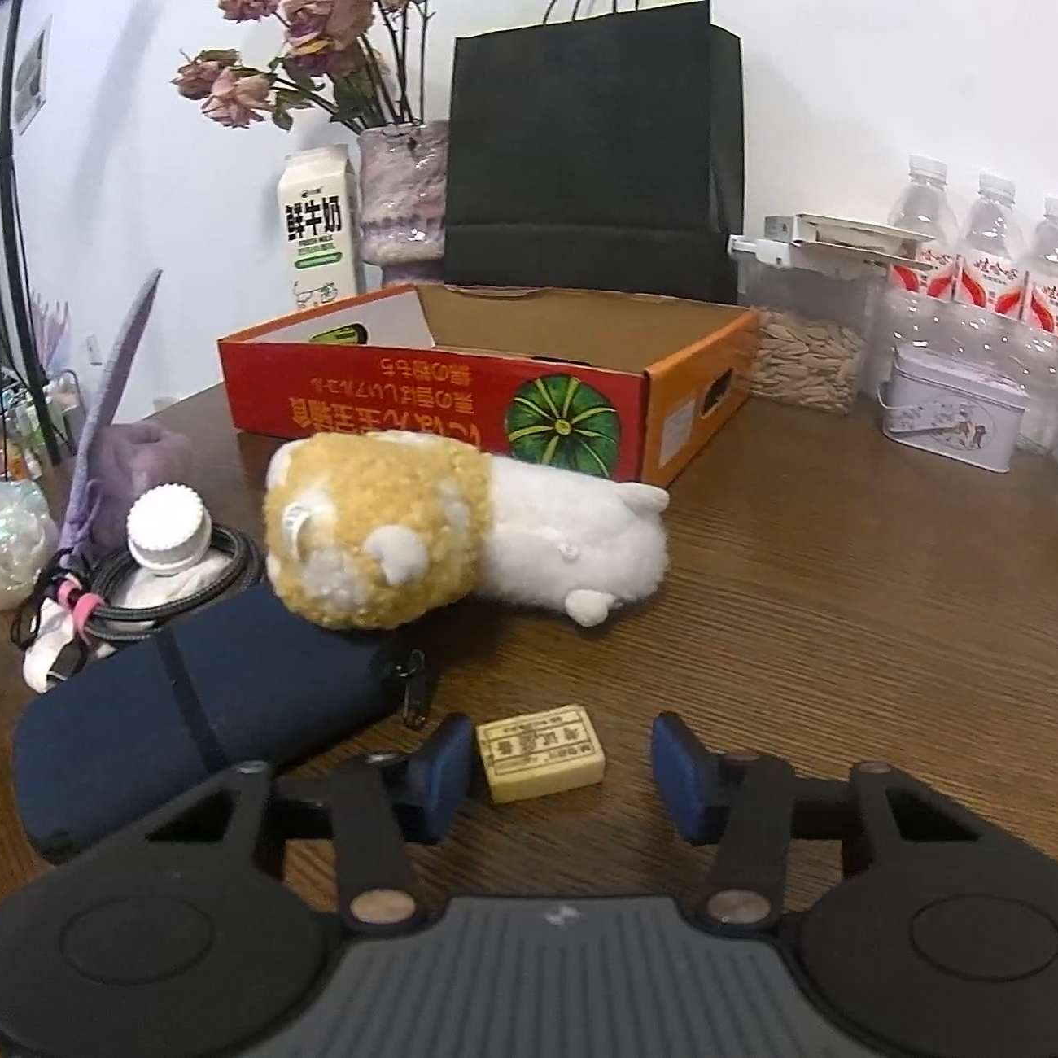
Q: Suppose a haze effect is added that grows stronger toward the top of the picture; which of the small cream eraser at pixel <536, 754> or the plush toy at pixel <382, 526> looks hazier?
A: the plush toy
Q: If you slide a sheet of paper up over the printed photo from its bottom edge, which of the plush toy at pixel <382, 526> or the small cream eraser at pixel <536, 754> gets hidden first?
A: the small cream eraser
